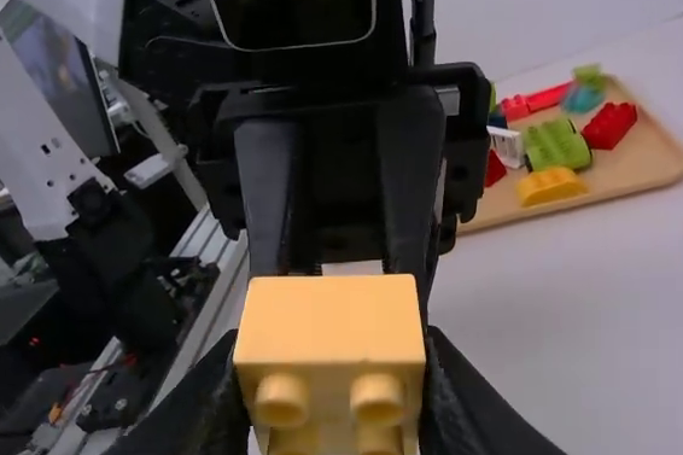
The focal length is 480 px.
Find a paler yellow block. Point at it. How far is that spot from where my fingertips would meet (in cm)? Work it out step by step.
Where the fingertips would meet: pixel (335, 354), depth ≈ 9.5 cm
Paler yellow block: pixel (328, 350), depth ≈ 7.9 cm
Ahead = object depth - fingertip depth = 7.9 - 9.5 = -1.6 cm
Right of the fingertips ≈ -0.1 cm
Down from the fingertips ≈ -0.6 cm
Straight-line distance = √(ahead² + right² + down²) = √((-1.6)² + (-0.1)² + (-0.6)²) = 1.7 cm
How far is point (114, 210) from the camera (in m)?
0.425
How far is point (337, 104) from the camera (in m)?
0.149
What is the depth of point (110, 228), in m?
0.419
